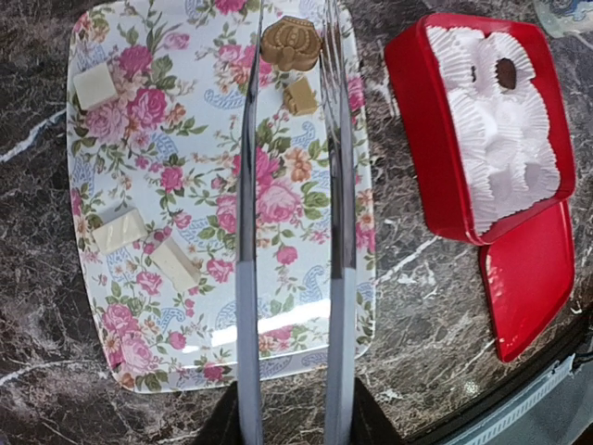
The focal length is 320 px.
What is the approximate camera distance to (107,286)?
0.672 feet

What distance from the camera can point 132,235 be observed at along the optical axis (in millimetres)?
191

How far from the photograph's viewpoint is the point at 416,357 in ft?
0.915

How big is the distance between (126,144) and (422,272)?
0.861 ft

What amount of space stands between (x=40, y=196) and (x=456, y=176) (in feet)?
1.009

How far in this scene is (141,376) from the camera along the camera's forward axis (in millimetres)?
214

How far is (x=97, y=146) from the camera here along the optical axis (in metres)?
0.193

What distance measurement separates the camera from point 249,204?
75 mm

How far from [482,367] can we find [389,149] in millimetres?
286

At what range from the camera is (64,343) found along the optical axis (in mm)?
203

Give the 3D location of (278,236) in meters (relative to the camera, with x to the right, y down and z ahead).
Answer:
(-0.007, 0.009, 0.229)

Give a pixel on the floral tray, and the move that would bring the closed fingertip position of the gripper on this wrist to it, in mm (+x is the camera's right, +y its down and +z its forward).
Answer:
[185,139], offset (-73, -112, 115)

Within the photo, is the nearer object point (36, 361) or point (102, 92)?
point (102, 92)

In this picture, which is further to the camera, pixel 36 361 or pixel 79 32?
pixel 36 361

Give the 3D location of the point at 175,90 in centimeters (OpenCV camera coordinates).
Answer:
(-8.0, -9.4, 20.1)

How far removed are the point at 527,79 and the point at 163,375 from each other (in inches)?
17.70

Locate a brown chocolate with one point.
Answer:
(290, 42)

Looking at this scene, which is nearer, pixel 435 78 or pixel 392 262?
pixel 435 78

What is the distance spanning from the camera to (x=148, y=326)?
215 millimetres
